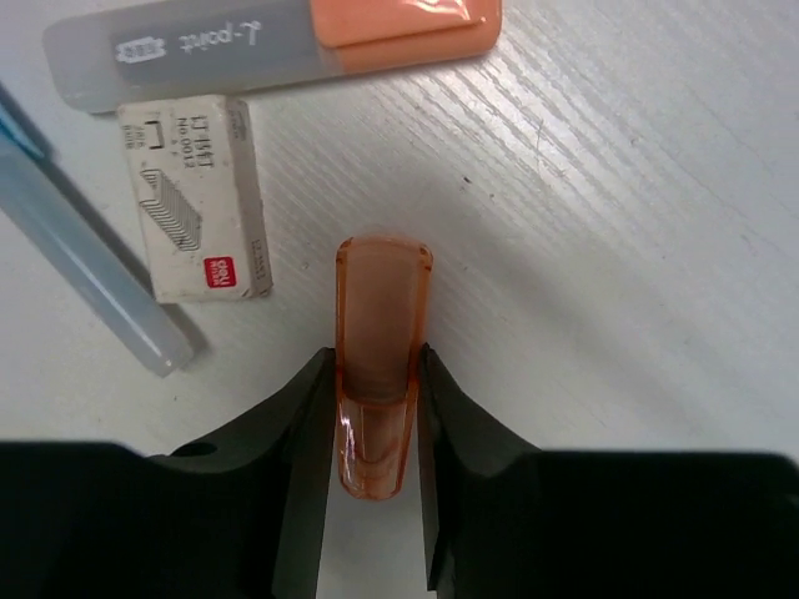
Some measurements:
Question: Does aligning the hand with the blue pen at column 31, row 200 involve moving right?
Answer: no

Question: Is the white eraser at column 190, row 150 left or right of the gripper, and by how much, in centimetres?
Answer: 4.8 centimetres to the left

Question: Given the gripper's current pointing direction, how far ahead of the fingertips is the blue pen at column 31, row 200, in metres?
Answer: 0.024 metres

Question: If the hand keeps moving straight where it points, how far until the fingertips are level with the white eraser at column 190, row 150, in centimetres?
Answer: 3.0 centimetres

